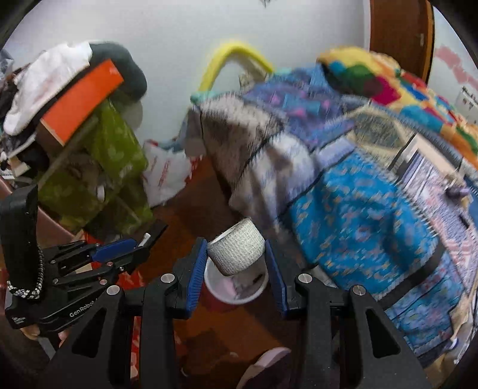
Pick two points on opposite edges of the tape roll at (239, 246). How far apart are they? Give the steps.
Real span ≈ 3.5 cm
Edge pixels: (214, 264), (260, 233)
Span in pixels = sqrt((260 - 214)^2 + (264 - 233)^2) = 55 px
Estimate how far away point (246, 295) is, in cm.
57.5
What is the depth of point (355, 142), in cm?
30.9
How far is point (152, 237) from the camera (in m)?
0.191
